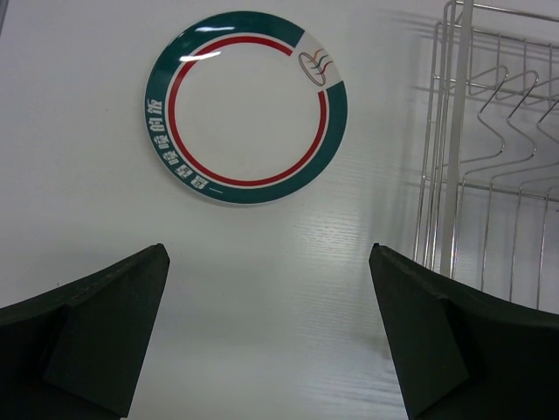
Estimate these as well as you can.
Suppose the image is cut down the middle and the two halves trade places. Would the part of the dish rack near 487,227 then sit in the right-hand half? no
Would lifting the dish rack near 487,227 straight up in the picture leave it on the right side of the image? yes
